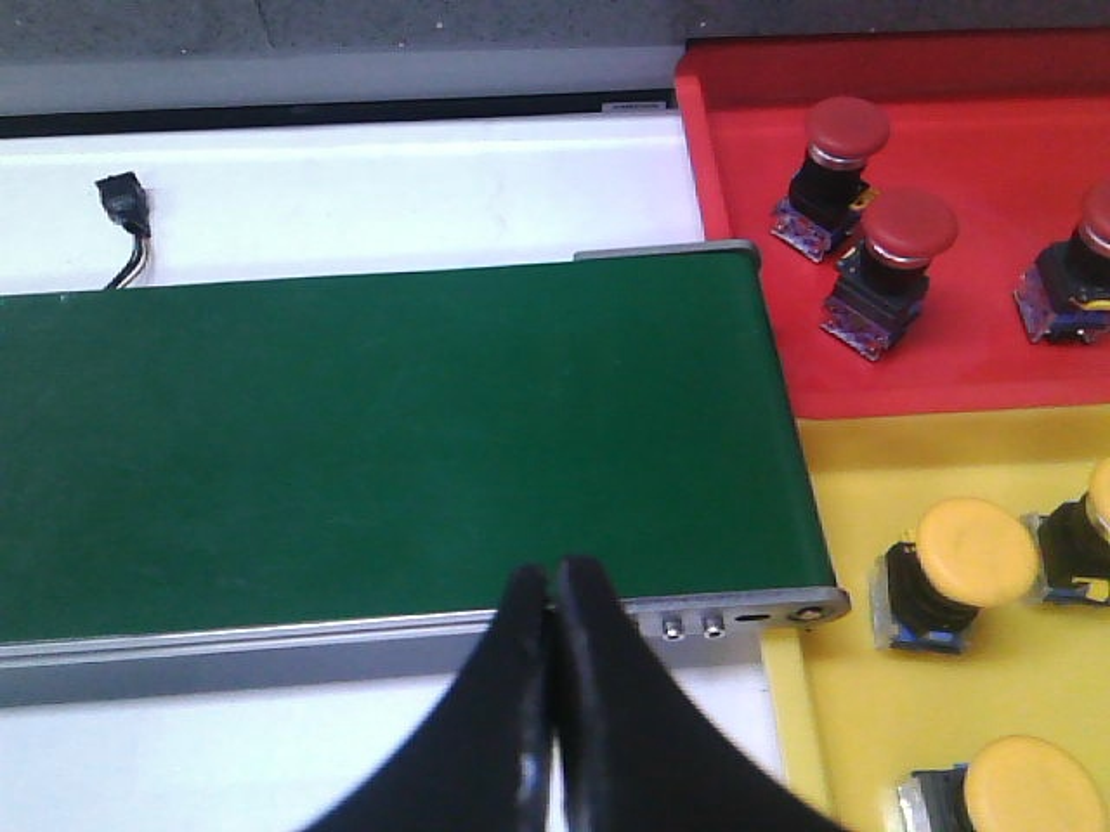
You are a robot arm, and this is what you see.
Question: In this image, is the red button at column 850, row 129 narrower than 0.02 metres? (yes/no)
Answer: No.

